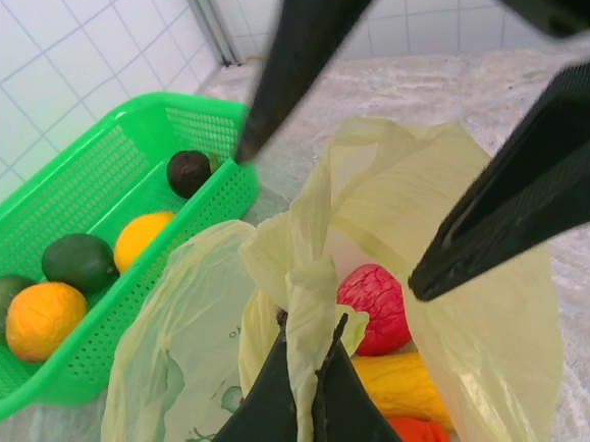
How far should the end effector advance along its axis to be level with the orange fruit seen at (48, 310)?

21.7 cm

State whether the orange fruit seen at (48, 310) appears left or right of the gripper.

left

